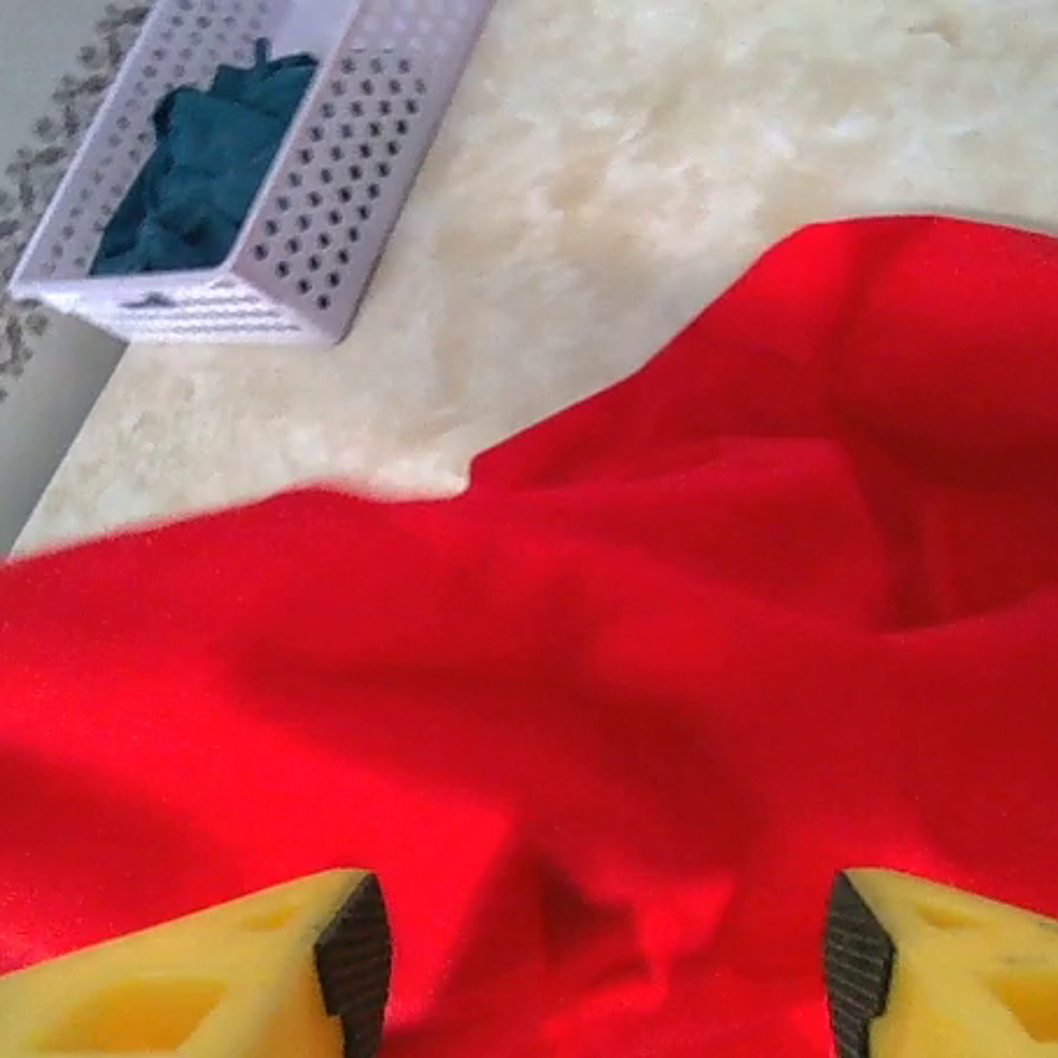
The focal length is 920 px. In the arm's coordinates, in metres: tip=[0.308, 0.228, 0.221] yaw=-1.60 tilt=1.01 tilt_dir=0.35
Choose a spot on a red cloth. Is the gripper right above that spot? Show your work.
Red cloth: pixel (940, 572)
Where the gripper would land: (986, 975)
Gap right in the picture ~ 0.011 m (as if seen from straight overhead; perspective puts the point's pixel left of the landing spot)
Gap up in the picture ~ 0.115 m
Picture right, in the arm's axes = (cos(yaw), sin(yaw)) = (cos(-1.60), sin(-1.60)) = (-0.029, -1.000)
Picture up, in the arm's axes = (-sin(yaw), cos(yaw)) = (1.000, -0.029)
Move = gap right * picture right + gap up * picture up = 0.011 * (-0.029, -1.000) + 0.115 * (1.000, -0.029) = (0.115, -0.014) m
Goal = tip + move = (0.308, 0.228) + (0.115, -0.014) = (0.423, 0.214) m
Length of the move = sqrt(0.115**2 + (-0.014)**2) = 0.116 m
Lined up (within 0.02 m)? 0.116 >= 0.02, so no
